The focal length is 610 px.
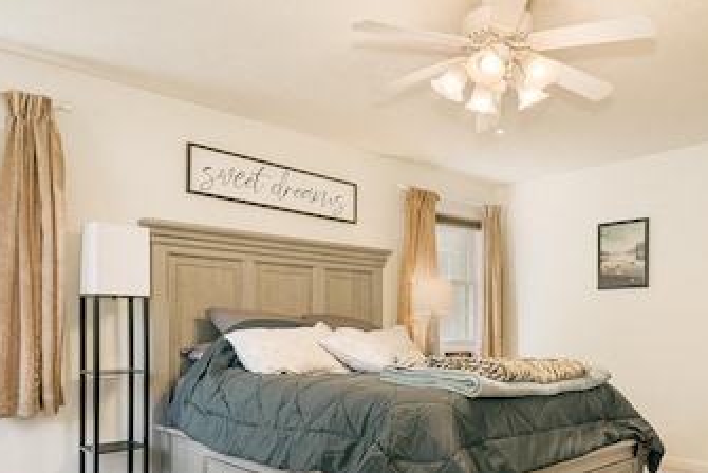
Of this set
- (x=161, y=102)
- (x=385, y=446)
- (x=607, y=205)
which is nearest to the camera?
(x=385, y=446)

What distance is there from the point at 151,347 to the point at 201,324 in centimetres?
32

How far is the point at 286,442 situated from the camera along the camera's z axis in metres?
2.46

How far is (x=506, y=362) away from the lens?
2.42m

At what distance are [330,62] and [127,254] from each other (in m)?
1.40

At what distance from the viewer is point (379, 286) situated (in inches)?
182

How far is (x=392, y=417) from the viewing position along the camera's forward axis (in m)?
2.02

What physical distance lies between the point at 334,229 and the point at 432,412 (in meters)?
2.68

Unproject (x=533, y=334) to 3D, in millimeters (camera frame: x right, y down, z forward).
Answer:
(1632, 889, 5246)

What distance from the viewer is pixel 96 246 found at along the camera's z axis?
10.6ft

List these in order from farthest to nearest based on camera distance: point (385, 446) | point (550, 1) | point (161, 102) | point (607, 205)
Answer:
point (607, 205)
point (161, 102)
point (550, 1)
point (385, 446)

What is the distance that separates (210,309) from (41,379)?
2.96 feet

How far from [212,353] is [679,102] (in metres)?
3.04

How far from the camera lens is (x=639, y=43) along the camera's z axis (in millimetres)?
2825

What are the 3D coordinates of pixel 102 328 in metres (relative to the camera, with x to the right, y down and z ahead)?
(-1.32, 0.52, 3.53)

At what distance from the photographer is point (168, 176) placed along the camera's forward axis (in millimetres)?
3909

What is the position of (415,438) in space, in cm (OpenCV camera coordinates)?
(21, 68, 196)

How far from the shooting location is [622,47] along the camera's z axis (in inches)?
113

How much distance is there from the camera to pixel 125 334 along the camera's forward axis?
361 centimetres

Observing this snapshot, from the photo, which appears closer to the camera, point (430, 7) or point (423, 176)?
point (430, 7)

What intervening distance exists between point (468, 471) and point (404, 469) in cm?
21

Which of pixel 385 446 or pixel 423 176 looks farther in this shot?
pixel 423 176
